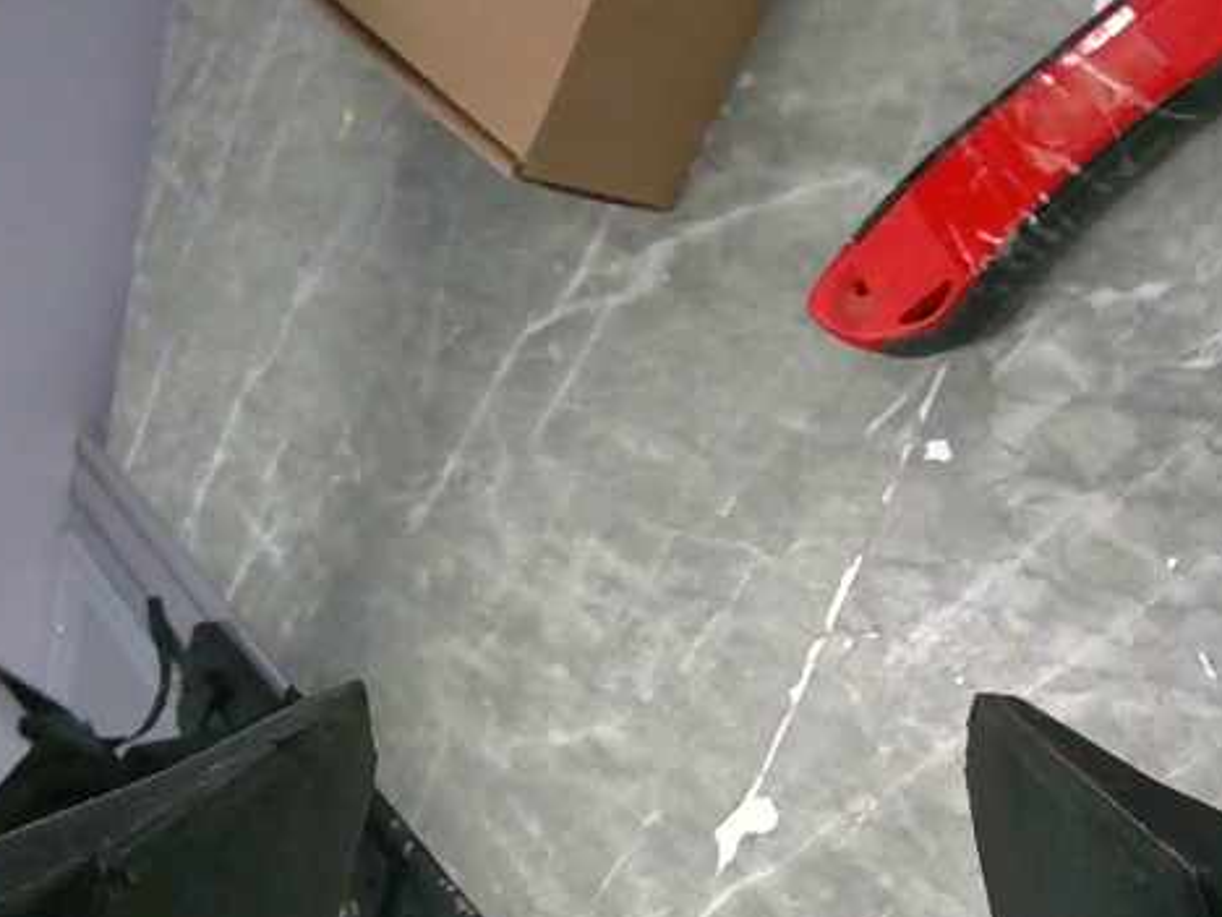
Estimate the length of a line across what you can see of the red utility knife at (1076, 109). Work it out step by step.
Actual size ≈ 3.3 cm
Opposite edges: (1038, 64), (1133, 175)
Size in pixels = √((1133 - 1038)² + (175 - 64)²) = 146 px
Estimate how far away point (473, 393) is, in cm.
43.1
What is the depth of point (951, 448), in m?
0.296
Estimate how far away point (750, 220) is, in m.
0.336
